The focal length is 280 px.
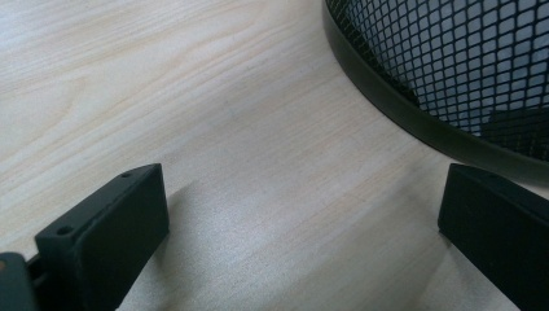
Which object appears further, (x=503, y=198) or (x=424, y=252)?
(x=424, y=252)

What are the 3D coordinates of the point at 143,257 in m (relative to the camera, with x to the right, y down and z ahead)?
(-0.037, 0.029, 0.079)

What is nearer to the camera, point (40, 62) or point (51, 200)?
point (51, 200)

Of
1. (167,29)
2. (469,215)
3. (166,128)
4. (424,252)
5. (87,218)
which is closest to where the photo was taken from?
(87,218)

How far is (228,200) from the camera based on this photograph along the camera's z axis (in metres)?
0.138

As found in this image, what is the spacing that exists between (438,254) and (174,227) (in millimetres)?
123

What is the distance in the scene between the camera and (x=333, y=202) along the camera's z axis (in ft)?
0.453

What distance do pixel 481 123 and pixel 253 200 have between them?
0.120m

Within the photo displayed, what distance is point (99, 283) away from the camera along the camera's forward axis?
6.1 centimetres

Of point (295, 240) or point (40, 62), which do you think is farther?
point (40, 62)

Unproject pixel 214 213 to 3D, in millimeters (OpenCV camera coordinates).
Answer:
(-29, 28, 135)

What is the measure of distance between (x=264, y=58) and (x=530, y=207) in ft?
0.489

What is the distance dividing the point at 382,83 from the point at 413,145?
3.8 centimetres

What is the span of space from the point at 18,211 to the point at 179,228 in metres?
0.079

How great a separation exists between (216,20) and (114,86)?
8.0 cm

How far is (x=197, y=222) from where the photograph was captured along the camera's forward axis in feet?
0.437

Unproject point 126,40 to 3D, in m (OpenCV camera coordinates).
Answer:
(-0.098, -0.076, 0.184)

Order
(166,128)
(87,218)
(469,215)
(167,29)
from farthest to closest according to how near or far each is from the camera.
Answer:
(167,29) → (166,128) → (469,215) → (87,218)

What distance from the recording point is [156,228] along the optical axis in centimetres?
8.7

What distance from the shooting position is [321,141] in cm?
15.3

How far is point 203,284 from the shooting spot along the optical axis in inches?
4.79

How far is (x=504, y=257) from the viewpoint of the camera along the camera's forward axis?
0.073 m

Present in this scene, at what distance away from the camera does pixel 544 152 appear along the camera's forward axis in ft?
0.424
